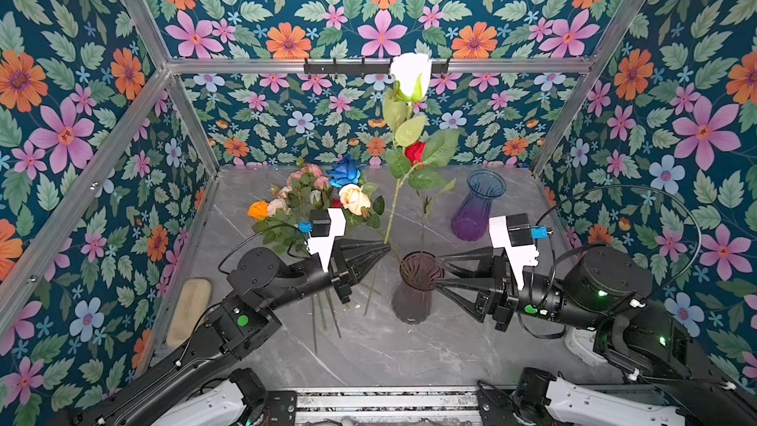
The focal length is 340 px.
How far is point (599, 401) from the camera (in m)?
0.58
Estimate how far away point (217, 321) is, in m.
0.49
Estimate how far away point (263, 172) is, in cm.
121.9
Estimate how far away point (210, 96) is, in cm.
103.7
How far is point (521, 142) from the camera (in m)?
1.18
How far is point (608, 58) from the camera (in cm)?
91.4
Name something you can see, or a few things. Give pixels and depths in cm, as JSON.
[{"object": "dark pink ribbed glass vase", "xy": [421, 270], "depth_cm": 77.8}, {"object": "blue artificial flower", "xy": [347, 172], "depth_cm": 61.1}, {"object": "orange yellow artificial rose", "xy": [259, 210], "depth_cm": 105.0}, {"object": "aluminium front mounting rail", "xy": [375, 400], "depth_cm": 78.1}]
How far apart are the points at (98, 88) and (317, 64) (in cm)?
51.2
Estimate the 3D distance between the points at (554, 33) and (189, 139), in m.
1.12
